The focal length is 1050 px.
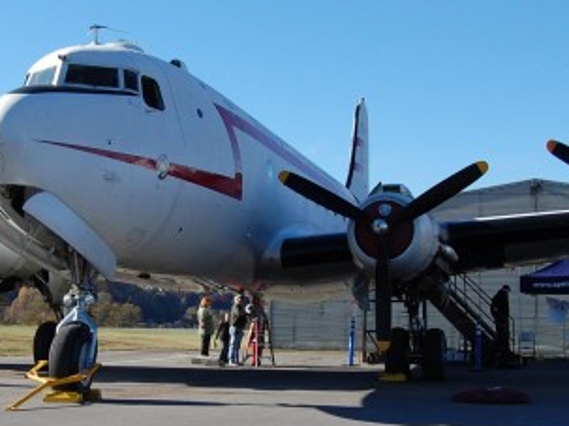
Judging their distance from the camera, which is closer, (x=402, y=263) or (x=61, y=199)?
(x=61, y=199)

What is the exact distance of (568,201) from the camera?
45484 mm

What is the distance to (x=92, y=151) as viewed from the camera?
1510cm

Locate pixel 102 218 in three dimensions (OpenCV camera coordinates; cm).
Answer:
(-275, 9, 1563)

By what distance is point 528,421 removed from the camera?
12.9m

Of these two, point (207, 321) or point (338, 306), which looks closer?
point (207, 321)

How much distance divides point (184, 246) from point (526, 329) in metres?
30.1

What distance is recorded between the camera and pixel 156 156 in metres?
16.6

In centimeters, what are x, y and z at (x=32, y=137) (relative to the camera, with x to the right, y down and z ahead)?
(-348, -104, 1433)

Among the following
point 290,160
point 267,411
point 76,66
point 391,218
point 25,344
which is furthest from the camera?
point 25,344

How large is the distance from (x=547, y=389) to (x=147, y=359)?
1460cm

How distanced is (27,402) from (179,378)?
6952 mm

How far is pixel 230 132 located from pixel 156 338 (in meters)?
42.0

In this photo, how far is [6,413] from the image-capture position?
12873mm

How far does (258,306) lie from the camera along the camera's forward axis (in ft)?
93.2

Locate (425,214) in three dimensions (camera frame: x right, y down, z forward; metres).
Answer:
(2.64, 0.05, 20.05)

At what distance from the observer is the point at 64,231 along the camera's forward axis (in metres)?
14.9

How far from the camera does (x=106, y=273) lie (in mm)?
15864

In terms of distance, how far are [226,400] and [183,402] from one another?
76 cm

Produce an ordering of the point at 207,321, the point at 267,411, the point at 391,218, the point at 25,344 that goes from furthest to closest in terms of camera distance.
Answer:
the point at 25,344
the point at 207,321
the point at 391,218
the point at 267,411

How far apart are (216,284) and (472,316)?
28.5 feet

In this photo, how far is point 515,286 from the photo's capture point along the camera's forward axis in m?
46.5

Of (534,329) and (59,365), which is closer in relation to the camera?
(59,365)
